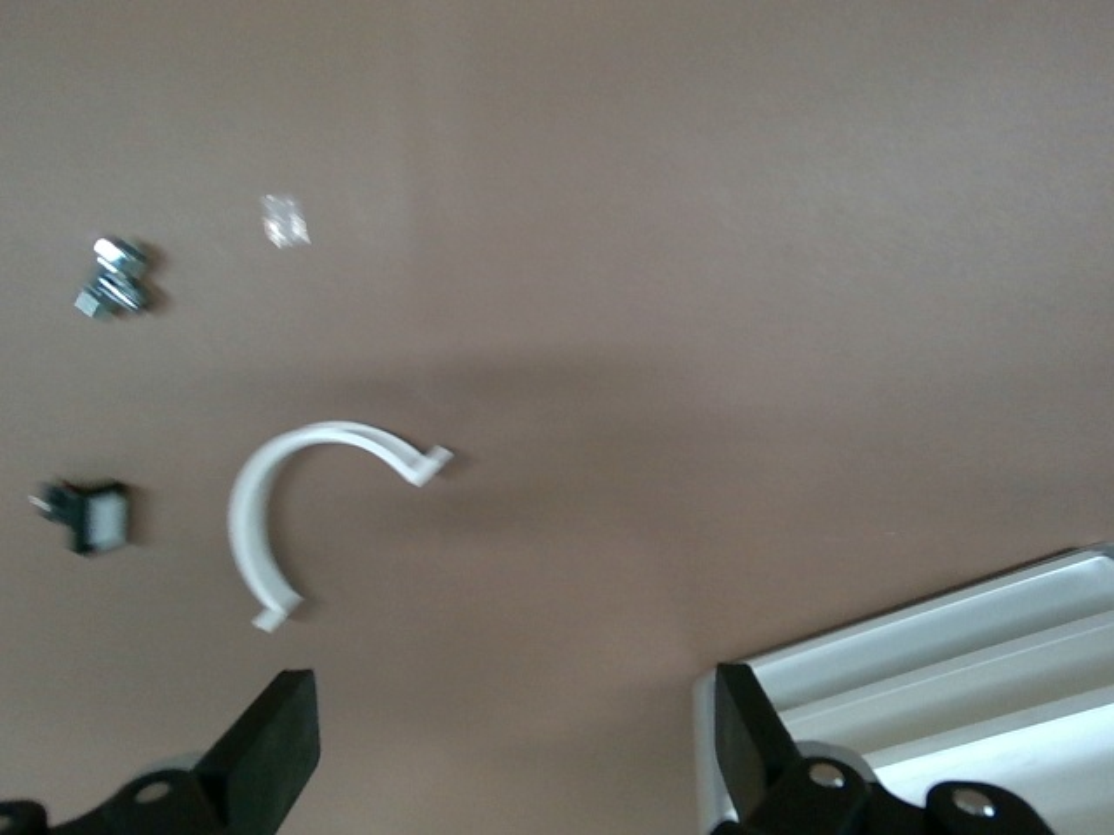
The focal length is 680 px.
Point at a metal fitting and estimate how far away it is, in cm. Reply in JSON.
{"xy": [114, 291], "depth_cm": 46.7}
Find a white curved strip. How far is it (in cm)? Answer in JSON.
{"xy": [249, 496], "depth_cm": 48.4}
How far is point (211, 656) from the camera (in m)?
0.54
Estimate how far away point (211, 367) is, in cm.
48.4
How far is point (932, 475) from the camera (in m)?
0.43
